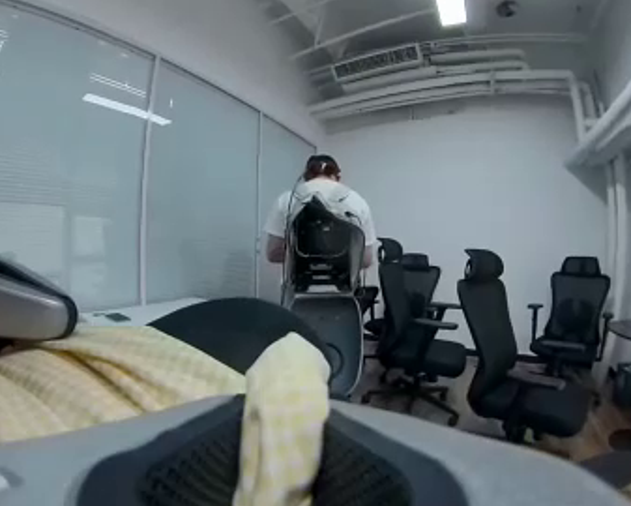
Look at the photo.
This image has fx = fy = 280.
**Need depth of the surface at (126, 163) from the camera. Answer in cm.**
151.5

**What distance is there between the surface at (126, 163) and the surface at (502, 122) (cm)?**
370.7

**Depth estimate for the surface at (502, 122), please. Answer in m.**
2.859

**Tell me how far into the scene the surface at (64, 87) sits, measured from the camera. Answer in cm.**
110.7

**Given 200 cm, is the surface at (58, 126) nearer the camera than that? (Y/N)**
Y

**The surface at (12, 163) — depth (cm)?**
92.6

